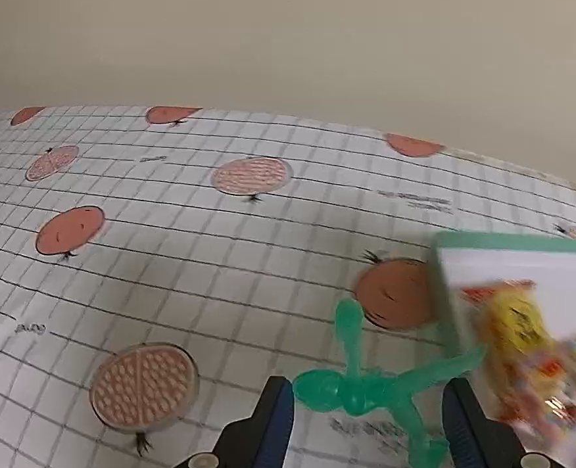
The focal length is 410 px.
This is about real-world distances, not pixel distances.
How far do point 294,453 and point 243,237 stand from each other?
0.167m

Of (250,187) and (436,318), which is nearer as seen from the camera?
(436,318)

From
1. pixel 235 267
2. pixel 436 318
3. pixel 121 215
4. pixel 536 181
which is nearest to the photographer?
pixel 436 318

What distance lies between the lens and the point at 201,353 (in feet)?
0.781

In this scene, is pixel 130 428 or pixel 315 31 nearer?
pixel 130 428

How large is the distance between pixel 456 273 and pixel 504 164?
19.5 centimetres

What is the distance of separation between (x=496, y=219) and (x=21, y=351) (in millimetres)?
403

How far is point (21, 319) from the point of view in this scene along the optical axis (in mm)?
257

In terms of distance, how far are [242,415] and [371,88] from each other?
1.256 ft

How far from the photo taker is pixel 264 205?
33.9 centimetres

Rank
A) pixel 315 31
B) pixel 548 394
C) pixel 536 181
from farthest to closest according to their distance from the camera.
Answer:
1. pixel 315 31
2. pixel 536 181
3. pixel 548 394

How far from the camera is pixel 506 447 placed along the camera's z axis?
0.070 metres

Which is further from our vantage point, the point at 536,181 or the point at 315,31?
the point at 315,31

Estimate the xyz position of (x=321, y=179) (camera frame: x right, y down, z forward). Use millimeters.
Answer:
(30, -50, 365)

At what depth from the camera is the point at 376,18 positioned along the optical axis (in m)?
0.397

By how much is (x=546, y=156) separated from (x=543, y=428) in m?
0.386

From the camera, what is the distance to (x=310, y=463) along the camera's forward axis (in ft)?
0.612

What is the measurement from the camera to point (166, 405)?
21.2 cm

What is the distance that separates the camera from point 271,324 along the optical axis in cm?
25.2

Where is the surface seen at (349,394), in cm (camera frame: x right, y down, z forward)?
(1.7, 4.8, 11.2)

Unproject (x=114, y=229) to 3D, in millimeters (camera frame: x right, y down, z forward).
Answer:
(-148, -7, 323)

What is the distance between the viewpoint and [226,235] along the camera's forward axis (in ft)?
1.028

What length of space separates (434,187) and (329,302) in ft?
0.553
